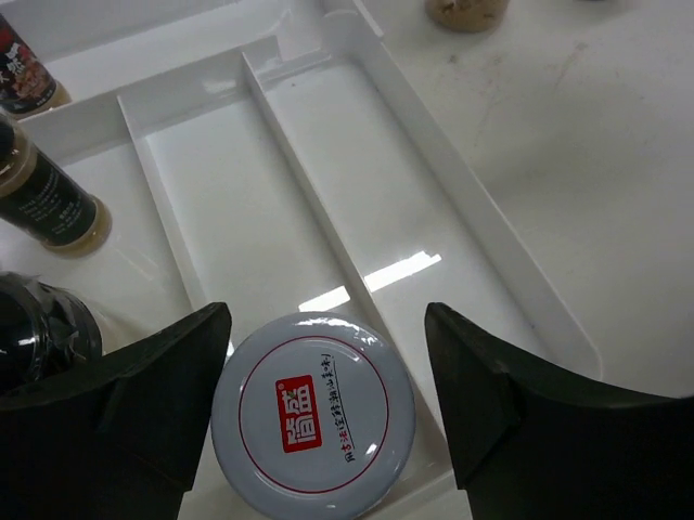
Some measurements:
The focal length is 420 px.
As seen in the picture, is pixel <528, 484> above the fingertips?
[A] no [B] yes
[A] no
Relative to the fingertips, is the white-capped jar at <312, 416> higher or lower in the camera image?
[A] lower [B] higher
[A] lower
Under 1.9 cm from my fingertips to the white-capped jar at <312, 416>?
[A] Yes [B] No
[B] No
